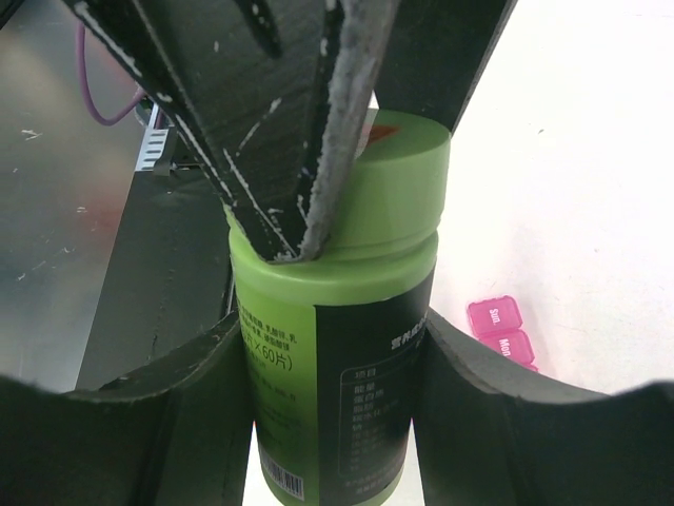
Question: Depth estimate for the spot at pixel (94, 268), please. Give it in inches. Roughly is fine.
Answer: Roughly 16 in.

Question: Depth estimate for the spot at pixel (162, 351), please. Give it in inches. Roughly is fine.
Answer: Roughly 15 in.

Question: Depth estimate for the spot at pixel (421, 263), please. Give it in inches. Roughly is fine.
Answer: Roughly 4 in.

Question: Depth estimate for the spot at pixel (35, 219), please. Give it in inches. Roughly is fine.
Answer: Roughly 18 in.

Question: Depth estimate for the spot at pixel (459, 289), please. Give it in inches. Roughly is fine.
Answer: Roughly 15 in.

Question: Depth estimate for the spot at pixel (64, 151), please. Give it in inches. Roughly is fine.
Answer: Roughly 19 in.

